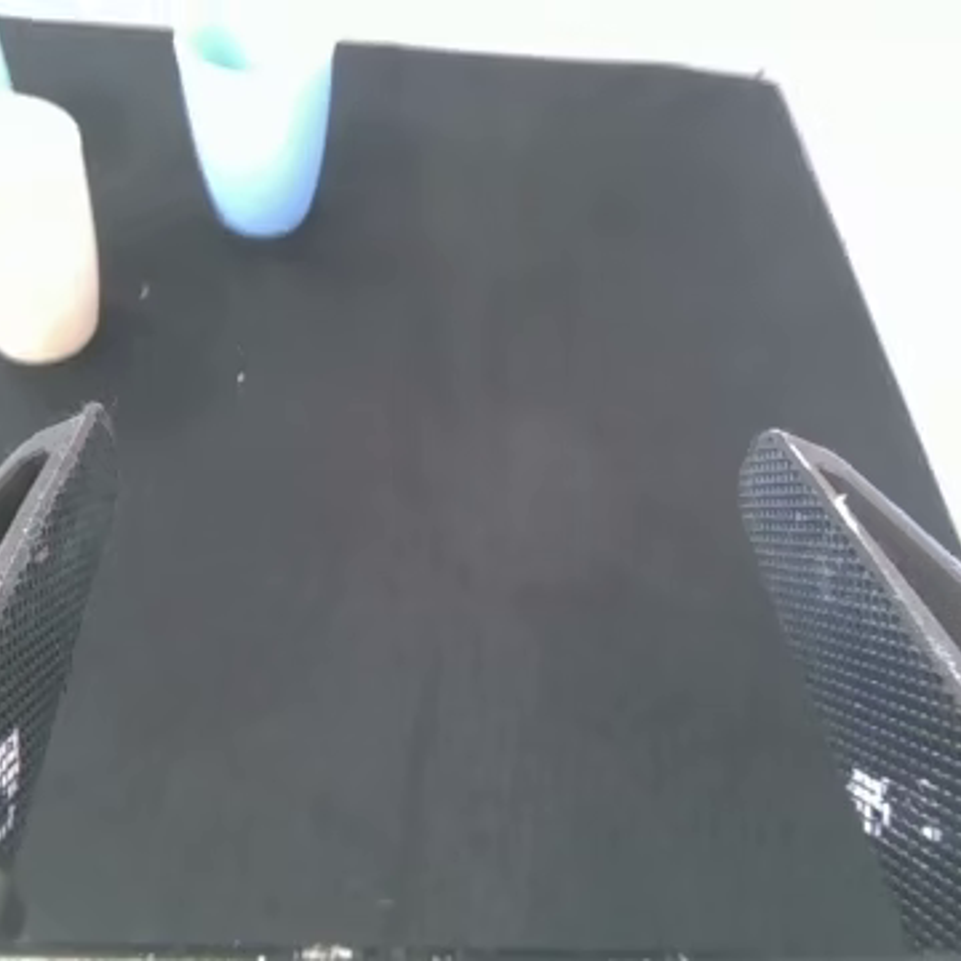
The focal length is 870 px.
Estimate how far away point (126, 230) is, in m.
0.487
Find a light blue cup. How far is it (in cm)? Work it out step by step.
Location: (270, 177)
Edge pixels: (190, 128), (327, 128)
Span in pixels = 327 − 190 = 137 px
Physical span ≈ 7.0 cm
Depth = focal length × physical span / span in pixels = 870 × 7.0 / 137 = 44.5 cm
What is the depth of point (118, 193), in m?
0.506
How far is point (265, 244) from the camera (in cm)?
48.8
